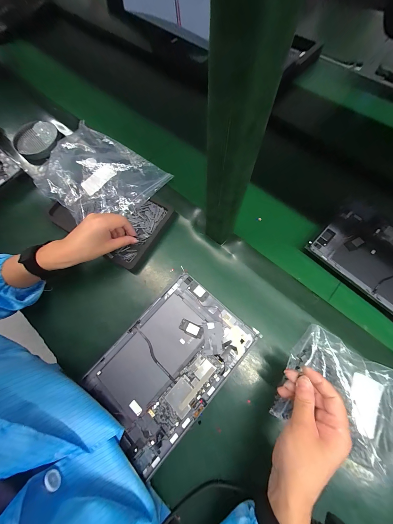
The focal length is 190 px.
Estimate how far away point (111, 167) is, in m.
0.409
